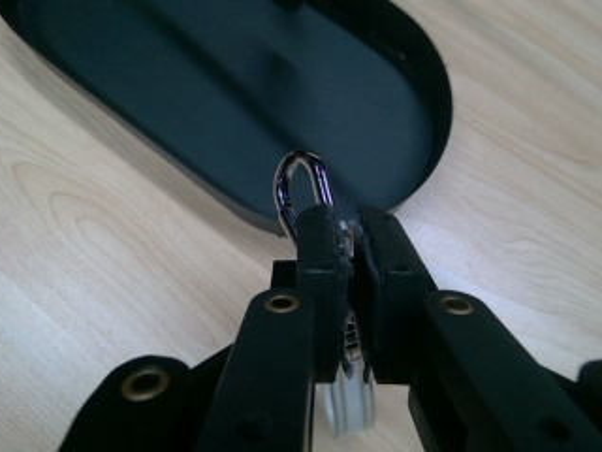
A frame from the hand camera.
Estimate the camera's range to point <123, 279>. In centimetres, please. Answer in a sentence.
The camera is separated from point <123, 279> by 22.1 cm.

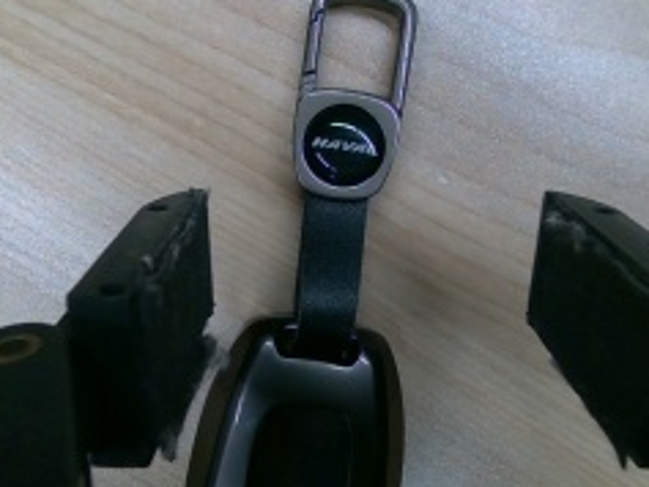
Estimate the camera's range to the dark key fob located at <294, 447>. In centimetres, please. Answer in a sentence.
The camera is separated from the dark key fob located at <294, 447> by 11.0 cm.

